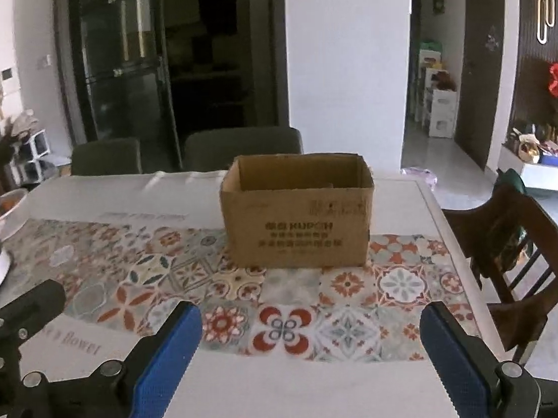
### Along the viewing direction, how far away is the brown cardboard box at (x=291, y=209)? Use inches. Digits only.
18.1

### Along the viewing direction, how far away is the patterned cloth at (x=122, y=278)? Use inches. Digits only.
19.6

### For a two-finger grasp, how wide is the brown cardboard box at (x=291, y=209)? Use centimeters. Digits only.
22.5

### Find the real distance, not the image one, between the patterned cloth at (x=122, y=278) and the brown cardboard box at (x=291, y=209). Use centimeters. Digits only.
34.7

